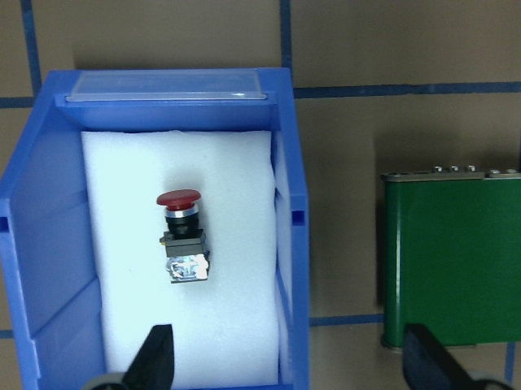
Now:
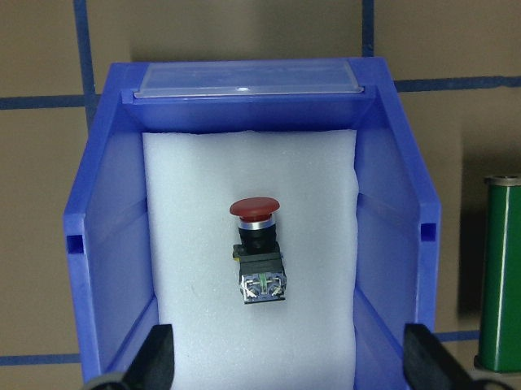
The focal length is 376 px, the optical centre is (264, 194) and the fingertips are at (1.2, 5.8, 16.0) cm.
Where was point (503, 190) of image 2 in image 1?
[395, 186]
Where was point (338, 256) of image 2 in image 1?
[259, 242]
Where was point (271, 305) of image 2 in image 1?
[198, 285]
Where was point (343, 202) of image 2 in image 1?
[262, 195]
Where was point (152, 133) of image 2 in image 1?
[89, 132]
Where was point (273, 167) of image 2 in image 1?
[198, 163]
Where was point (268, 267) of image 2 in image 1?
[190, 251]
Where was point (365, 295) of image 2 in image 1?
[282, 277]
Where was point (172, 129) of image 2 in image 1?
[107, 129]
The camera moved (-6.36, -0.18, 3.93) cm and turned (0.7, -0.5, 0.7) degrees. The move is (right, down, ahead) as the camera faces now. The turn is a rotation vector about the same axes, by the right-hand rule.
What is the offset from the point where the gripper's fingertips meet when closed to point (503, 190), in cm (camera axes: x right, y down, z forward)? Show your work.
Same point in image 1: (395, 186)
Lens distortion: small
Without the rotation = (395, 186) rotated by (-0.7, 0.5, -0.7) degrees = (399, 189)
Parallax in x = 399 - 503 = -104 px
Pixels from centre = 399 - 264 = 135 px
Depth = (focal length · move right - pixels from centre · move ahead) / parallax = (376 · (-6.36) - 135 · 3.93) / (-104) = (-2391.36 - 530.55) / (-104) = -2921.91 / (-104) = 28.1 cm
Right of the camera = (x - centre x) · depth / focal length = (503 - 264) · 28.1 / 376 = 17.9 cm
Down from the camera = (y - centre y) · depth / focal length = (190 - 194) · 28.1 / 376 = -0.3 cm
From the fingertips = (right, down, depth) - fingertips = (17.9, -0.3, 28.1) - (1.2, 5.8, 16.0) = (16.7, -6.1, 12.1) cm
Between the fingers? no
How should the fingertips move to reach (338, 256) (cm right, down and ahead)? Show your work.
Same point in image 1: (259, 242)
Lens distortion: small
Without the rotation = (259, 242) rotated by (-0.7, 0.5, -0.7) degrees = (263, 247)
Parallax in x = 263 - 338 = -75 px
Pixels from centre = 263 - 264 = -1 px
Depth = (focal length · move right - pixels from centre · move ahead) / parallax = (376 · (-6.36) - (-1) · 3.93) / (-75) = (-2391.36 - (-3.93)) / (-75) = -2387.43 / (-75) = 31.8 cm
Right of the camera = (x - centre x) · depth / focal length = (338 - 264) · 31.8 / 376 = 6.3 cm
Down from the camera = (y - centre y) · depth / focal length = (256 - 194) · 31.8 / 376 = 5.2 cm
From the fingertips = (right, down, depth) - fingertips = (6.3, 5.2, 31.8) - (1.2, 5.8, 16.0) = (5.1, -0.6, 15.8) cm
Between the fingers? no
